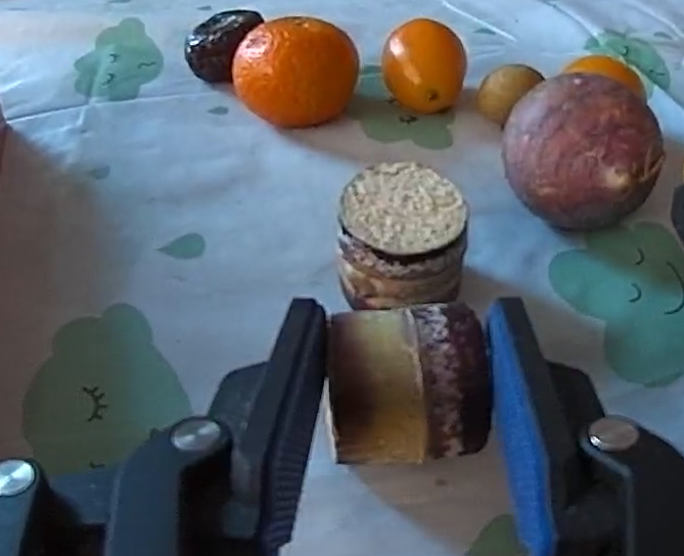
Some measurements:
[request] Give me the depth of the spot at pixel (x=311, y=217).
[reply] 19.2 cm
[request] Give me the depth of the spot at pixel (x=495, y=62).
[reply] 25.9 cm
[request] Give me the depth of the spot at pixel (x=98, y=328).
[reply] 15.9 cm
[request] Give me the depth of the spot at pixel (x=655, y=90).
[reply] 24.0 cm
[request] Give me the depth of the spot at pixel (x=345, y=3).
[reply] 31.2 cm
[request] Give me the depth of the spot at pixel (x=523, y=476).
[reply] 8.5 cm
